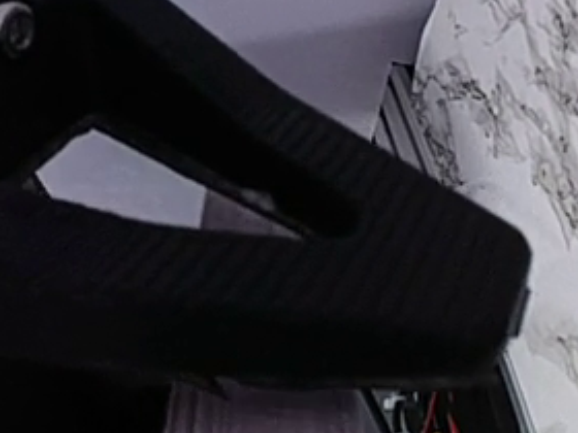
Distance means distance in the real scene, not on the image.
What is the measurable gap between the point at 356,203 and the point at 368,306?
0.041 ft

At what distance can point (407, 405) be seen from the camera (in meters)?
0.472

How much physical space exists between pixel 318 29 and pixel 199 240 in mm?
483

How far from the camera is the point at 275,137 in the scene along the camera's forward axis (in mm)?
70

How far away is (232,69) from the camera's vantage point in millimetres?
77

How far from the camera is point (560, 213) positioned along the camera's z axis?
29.8 centimetres

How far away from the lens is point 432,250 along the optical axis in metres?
0.060

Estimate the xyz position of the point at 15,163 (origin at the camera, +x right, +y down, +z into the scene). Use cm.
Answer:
(-3.4, -0.6, 8.3)

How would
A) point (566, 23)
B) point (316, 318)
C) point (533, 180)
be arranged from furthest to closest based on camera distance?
point (533, 180)
point (566, 23)
point (316, 318)

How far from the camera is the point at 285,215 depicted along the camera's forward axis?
0.072 m

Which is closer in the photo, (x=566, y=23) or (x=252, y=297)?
(x=252, y=297)

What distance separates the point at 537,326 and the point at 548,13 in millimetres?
145

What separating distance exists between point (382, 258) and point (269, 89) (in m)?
0.026

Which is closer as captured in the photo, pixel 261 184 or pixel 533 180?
pixel 261 184

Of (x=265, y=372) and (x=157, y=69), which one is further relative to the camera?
(x=157, y=69)

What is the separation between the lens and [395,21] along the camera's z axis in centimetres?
51.6

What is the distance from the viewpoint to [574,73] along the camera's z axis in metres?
0.287

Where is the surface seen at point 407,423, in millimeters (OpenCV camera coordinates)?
(79, 140, 462)

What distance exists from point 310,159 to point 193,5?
457 mm

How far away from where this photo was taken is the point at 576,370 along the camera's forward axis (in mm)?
278

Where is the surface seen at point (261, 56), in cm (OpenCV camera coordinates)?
(-2.1, -12.2, 53.3)

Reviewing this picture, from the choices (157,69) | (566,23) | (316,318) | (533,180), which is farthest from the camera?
(533,180)

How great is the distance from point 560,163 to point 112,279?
282mm
